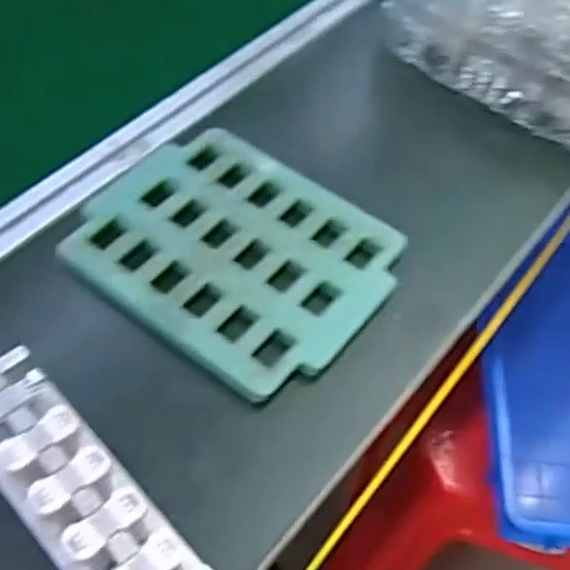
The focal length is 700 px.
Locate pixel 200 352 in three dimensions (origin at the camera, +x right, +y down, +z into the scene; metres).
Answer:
(-0.057, 0.045, 0.473)

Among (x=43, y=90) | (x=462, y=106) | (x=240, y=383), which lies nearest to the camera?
(x=240, y=383)

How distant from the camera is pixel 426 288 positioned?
2.424ft

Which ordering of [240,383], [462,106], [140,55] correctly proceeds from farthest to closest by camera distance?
[140,55] > [462,106] > [240,383]

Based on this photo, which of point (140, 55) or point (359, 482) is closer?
point (359, 482)

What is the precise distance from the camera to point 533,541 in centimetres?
65.8

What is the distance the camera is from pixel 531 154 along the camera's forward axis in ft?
2.209

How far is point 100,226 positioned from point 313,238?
0.164 m

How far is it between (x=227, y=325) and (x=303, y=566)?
0.578 feet

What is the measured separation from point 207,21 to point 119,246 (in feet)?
2.575

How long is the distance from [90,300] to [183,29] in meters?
0.787

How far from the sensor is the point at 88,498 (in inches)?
14.92

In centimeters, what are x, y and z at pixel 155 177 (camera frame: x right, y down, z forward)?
(-10.5, -8.6, 57.3)

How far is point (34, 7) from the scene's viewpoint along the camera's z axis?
947mm

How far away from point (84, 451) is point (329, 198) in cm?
28.3

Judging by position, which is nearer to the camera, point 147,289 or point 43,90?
point 147,289

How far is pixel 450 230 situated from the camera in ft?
2.379

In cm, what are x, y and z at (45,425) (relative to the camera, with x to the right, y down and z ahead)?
(-13.8, 8.1, 40.2)

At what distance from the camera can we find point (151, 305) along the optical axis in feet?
1.627

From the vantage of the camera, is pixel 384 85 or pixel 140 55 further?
pixel 140 55

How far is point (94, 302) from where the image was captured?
0.512m

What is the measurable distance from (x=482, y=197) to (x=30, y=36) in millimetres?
640

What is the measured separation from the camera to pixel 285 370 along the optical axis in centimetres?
47.1
